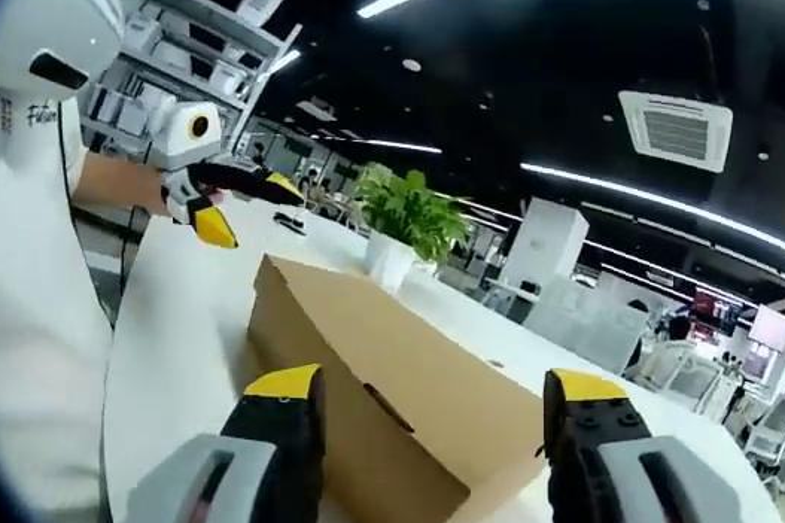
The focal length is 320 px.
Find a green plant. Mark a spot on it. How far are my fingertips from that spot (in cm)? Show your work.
Where the fingertips would meet: at (450, 358), depth ≈ 12.8 cm
Green plant: at (401, 209), depth ≈ 84.1 cm
Ahead = object depth - fingertip depth = 84.1 - 12.8 = 71.3 cm
Right of the fingertips ≈ -7.2 cm
Down from the fingertips ≈ -11.0 cm
Total distance = √(ahead² + right² + down²) = √(71.3² + (-7.2)² + (-11.0)²) = 72.5 cm
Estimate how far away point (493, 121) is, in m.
3.731
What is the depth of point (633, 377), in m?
1.981
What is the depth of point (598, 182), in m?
3.661
